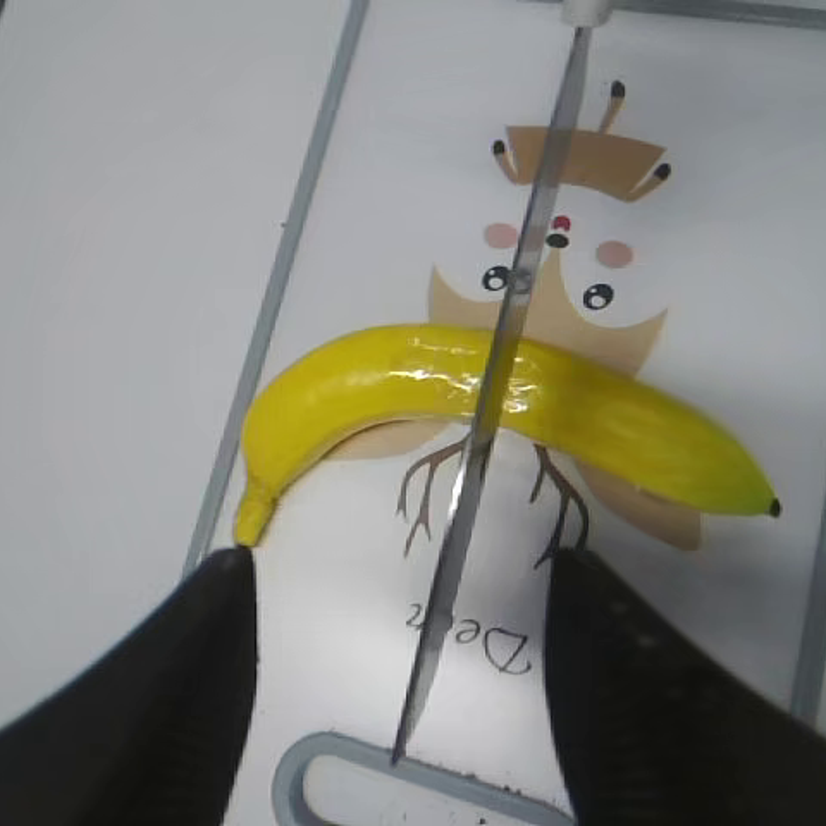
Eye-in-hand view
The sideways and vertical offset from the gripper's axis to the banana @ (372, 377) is 0.3 in left and 1.0 in down.
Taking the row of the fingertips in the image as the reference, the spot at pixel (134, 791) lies below it.
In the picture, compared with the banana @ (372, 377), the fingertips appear lower.
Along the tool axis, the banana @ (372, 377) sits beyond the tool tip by 6.7 in.
